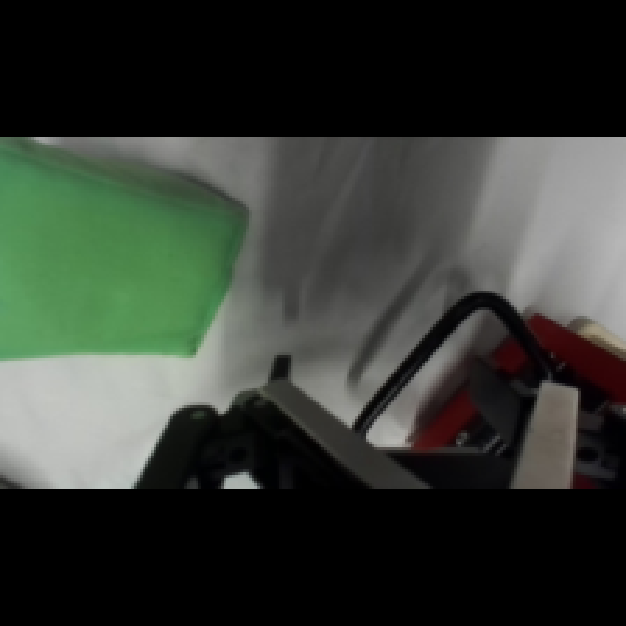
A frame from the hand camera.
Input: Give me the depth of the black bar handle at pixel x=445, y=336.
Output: 16.2 cm.
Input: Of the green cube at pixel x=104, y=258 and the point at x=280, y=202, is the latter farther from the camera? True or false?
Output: True.
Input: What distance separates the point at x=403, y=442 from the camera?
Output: 23.4 cm.
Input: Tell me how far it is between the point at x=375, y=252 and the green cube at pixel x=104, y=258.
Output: 12.6 cm.
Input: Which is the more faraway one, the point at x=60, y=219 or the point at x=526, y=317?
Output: The point at x=526, y=317.
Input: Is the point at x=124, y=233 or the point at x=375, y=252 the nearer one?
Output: The point at x=124, y=233.
